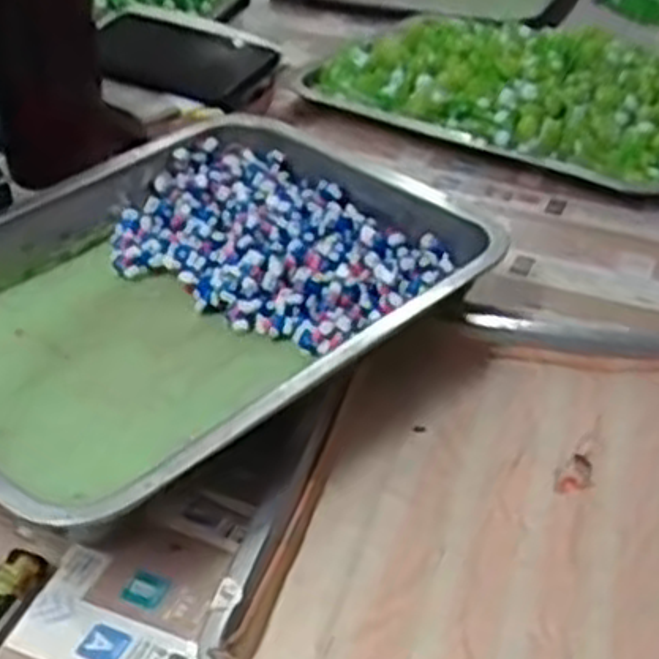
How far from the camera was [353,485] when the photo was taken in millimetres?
577

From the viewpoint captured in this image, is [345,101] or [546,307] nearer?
[546,307]

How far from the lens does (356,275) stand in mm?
641

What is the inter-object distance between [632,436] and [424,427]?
0.372ft

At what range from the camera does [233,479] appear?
56.7 centimetres

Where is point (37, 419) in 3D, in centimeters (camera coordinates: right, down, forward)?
(-15.6, 4.8, 58.3)

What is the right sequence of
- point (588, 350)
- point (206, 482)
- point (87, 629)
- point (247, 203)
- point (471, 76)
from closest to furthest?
point (87, 629) < point (206, 482) < point (588, 350) < point (247, 203) < point (471, 76)

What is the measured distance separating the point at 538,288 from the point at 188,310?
212mm

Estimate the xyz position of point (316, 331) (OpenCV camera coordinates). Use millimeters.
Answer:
(-7, 1, 630)

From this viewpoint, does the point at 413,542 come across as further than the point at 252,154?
No

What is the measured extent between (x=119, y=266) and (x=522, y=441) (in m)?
0.273

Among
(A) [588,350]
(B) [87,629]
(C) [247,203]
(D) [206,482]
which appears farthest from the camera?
(C) [247,203]

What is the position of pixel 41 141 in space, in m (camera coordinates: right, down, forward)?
(-0.194, -0.126, 0.751)

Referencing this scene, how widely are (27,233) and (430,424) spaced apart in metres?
0.280

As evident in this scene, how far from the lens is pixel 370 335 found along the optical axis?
0.571 metres

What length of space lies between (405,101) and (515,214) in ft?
0.423

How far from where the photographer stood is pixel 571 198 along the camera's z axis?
0.746 metres

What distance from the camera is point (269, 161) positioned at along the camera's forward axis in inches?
28.31

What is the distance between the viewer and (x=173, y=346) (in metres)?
0.638

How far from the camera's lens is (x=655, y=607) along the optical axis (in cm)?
49.6

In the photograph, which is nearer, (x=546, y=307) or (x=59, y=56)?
(x=546, y=307)

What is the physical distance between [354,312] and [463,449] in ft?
0.339

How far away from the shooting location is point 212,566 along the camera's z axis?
0.525m
